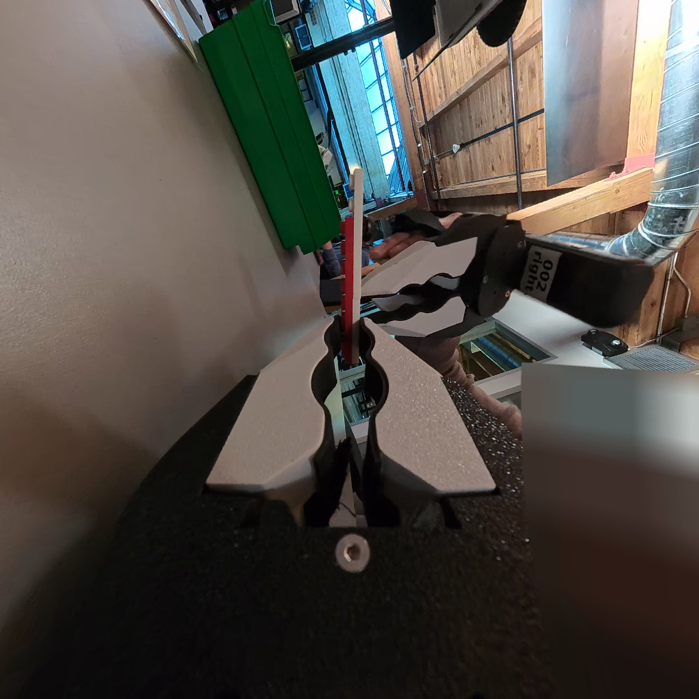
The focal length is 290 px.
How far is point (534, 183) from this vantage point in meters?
3.221

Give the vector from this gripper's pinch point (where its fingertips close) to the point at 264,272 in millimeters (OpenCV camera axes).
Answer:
(-89, -66, 154)

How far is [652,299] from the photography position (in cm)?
217.6

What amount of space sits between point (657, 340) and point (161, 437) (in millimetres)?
3339

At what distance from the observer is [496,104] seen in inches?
149.39

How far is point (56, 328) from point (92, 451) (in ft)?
0.110

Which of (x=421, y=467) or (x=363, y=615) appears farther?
(x=421, y=467)

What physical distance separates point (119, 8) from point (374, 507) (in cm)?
40.8

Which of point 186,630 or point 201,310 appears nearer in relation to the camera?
point 186,630

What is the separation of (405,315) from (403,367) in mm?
108

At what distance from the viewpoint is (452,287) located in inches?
9.38

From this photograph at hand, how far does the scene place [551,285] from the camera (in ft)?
0.723

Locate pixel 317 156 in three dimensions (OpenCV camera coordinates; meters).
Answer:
(-0.046, -0.273, 0.416)

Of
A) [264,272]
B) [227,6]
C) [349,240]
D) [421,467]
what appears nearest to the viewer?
[421,467]

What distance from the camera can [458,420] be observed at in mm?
80

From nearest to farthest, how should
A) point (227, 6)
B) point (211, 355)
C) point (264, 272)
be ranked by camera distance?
1. point (211, 355)
2. point (264, 272)
3. point (227, 6)

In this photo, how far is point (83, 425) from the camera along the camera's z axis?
75 millimetres

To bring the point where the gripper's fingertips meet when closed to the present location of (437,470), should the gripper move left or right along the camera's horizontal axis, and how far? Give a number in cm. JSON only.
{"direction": "right", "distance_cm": 2.0}

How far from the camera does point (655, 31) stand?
1.575 metres

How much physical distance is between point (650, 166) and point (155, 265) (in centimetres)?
279.6

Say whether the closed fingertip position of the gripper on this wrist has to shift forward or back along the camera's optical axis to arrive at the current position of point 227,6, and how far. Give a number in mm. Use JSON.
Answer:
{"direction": "forward", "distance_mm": 1197}

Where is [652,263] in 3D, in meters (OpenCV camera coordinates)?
(1.845, -0.527, 1.787)

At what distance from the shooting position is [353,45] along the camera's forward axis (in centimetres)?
121.9

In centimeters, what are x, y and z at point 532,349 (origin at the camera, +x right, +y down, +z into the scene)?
(180.4, 0.2, 289.7)

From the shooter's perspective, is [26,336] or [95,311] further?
[95,311]

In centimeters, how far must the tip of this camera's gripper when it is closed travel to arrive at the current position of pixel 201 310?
7.7

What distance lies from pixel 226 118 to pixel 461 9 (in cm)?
43.4
